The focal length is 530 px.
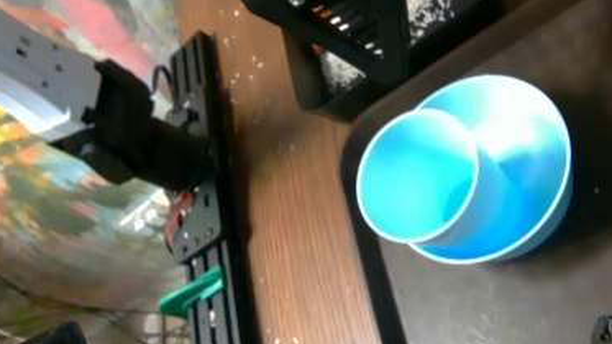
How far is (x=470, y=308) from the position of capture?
33.3 cm

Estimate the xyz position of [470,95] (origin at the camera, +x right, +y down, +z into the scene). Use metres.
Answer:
(0.102, -0.047, 0.326)

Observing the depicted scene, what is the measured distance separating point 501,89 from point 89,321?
6.085 ft

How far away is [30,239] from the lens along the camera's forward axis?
1.629m

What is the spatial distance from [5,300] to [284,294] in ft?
5.110

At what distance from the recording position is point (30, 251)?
166.8cm

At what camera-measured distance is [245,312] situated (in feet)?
1.505

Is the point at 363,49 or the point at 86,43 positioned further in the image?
the point at 86,43

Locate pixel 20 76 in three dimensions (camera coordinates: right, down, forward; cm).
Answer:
(-20.8, -7.0, 39.5)

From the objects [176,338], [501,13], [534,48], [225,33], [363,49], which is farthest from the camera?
[176,338]

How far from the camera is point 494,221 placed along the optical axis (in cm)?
29.5

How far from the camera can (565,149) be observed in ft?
0.941

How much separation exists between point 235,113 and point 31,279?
4.938 feet

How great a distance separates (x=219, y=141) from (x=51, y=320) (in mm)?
1534

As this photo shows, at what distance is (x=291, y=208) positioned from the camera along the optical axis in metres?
0.476

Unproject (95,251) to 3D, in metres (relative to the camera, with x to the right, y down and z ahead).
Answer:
(-0.673, 0.256, 1.738)

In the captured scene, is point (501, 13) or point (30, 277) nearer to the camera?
point (501, 13)

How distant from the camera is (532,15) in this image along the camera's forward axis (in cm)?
36.7

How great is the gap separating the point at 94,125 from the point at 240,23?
10.25 inches

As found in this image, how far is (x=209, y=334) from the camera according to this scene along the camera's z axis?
1.518 feet

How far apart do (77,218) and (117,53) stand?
2.194 ft

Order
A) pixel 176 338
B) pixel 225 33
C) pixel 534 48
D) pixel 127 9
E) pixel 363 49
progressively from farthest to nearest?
pixel 176 338 → pixel 127 9 → pixel 225 33 → pixel 534 48 → pixel 363 49

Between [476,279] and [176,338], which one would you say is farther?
[176,338]
